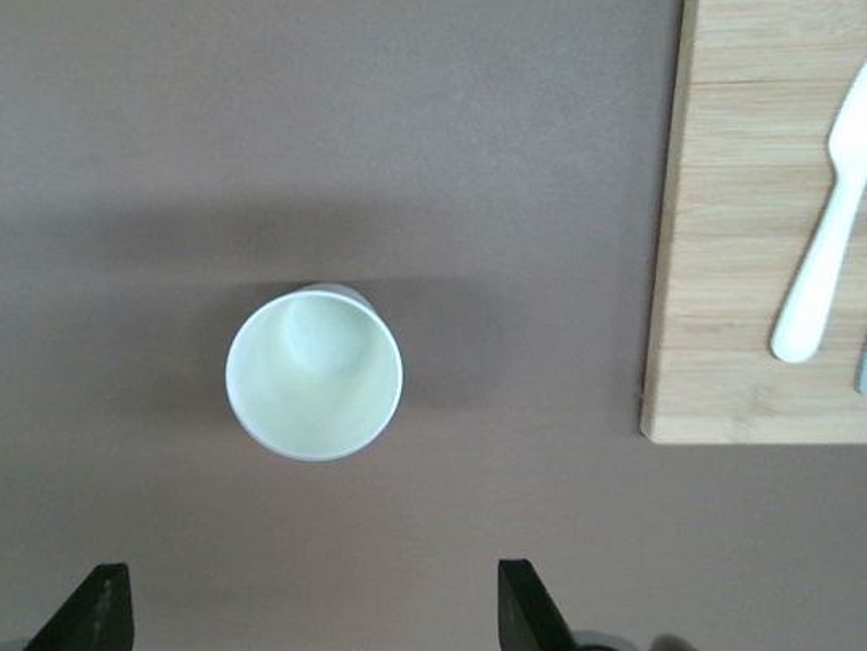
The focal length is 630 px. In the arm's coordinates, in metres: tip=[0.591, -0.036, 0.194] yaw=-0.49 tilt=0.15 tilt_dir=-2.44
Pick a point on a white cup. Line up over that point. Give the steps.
White cup: at (313, 364)
Going straight down, the gripper lands at: (349, 368)
Error right in the picture ~ -0.021 m
Error up in the picture ~ 0.000 m
Picture right, in the arm's axes = (cos(yaw), sin(yaw)) = (cos(-0.49), sin(-0.49)) = (0.882, -0.471)
Picture up, in the arm's axes = (-sin(yaw), cos(yaw)) = (0.471, 0.882)
Move = error right * picture right + error up * picture up = -0.021 * (0.882, -0.471) + 0.000 * (0.471, 0.882) = (-0.019, 0.010) m
Target = tip + move = (0.591, -0.036) + (-0.019, 0.010) = (0.572, -0.026) m
Distance to move = sqrt((-0.019)**2 + 0.010**2) = 0.021 m
Lined up before moving (within 0.02 m)? 0.021 >= 0.02, so no
